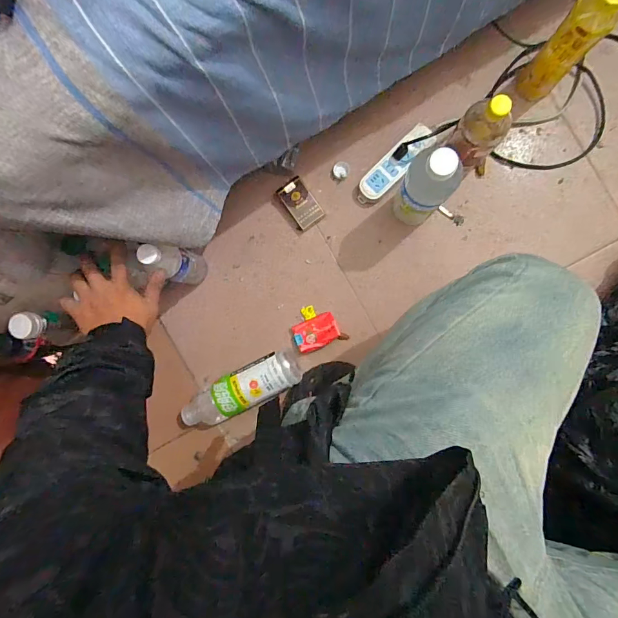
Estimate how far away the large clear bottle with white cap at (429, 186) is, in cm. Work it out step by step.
Endpoints: (394, 215), (456, 153)
Actual span ≈ 14.4 cm
Span in the image = sqrt((456 - 394)^2 + (215 - 153)^2) = 88 px
Focal length ≈ 380 px
Depth = focal length * actual span / span in the image = 380 * 14.4 / 88 = 62.2 cm
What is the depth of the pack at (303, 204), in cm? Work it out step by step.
Endpoints: (285, 183), (315, 224)
Actual span ≈ 10.0 cm
Span in the image = sqrt((315 - 285)^2 + (224 - 183)^2) = 51 px
Depth = focal length * actual span / span in the image = 380 * 10.0 / 51 = 74.5 cm
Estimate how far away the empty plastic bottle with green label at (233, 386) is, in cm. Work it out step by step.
Endpoints: (179, 420), (298, 364)
Actual span ≈ 26.3 cm
Span in the image = sqrt((298 - 179)^2 + (420 - 364)^2) = 132 px
Depth = focal length * actual span / span in the image = 380 * 26.3 / 132 = 75.7 cm
